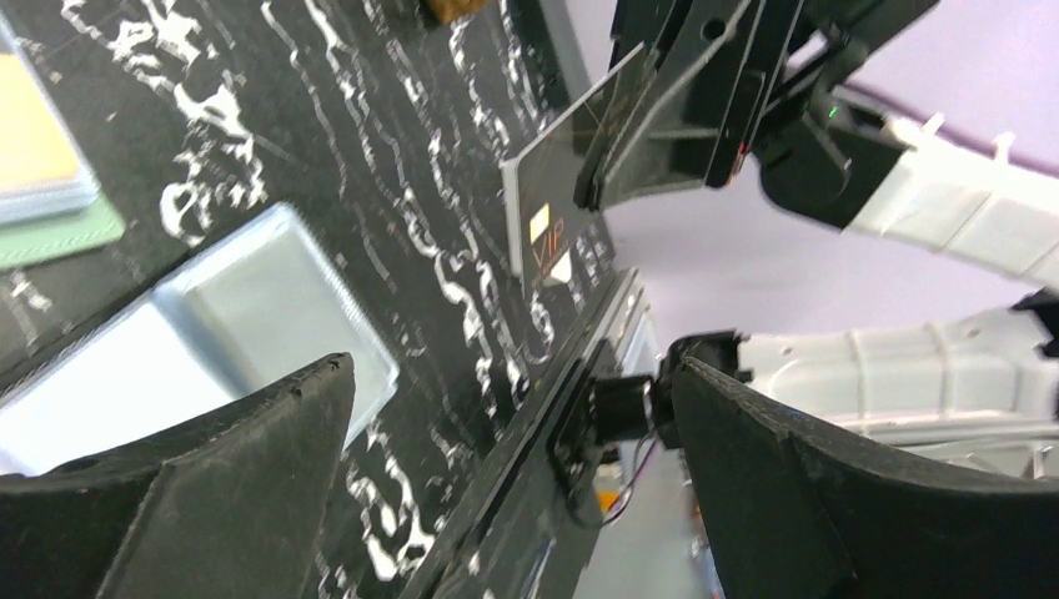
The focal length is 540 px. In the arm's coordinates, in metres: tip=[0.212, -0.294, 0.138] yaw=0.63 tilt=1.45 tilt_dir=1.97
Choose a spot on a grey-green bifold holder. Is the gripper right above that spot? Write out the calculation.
Grey-green bifold holder: at (38, 240)
Spot straight below the gripper: (221, 419)
Gap right in the image ~ -0.075 m
Gap up in the image ~ 0.037 m
Image right, in the arm's axes = (cos(yaw), sin(yaw)) = (cos(0.63), sin(0.63)) = (0.808, 0.589)
Image up, in the arm's axes = (-sin(yaw), cos(yaw)) = (-0.589, 0.808)
Move = gap right * image right + gap up * image up = -0.075 * (0.808, 0.589) + 0.037 * (-0.589, 0.808) = (-0.082, -0.014) m
New position = tip + move = (0.212, -0.294) + (-0.082, -0.014) = (0.130, -0.308) m
Distance to move = sqrt((-0.082)**2 + (-0.014)**2) = 0.083 m
Lined up (within 0.02 m)? 0.083 >= 0.02, so no
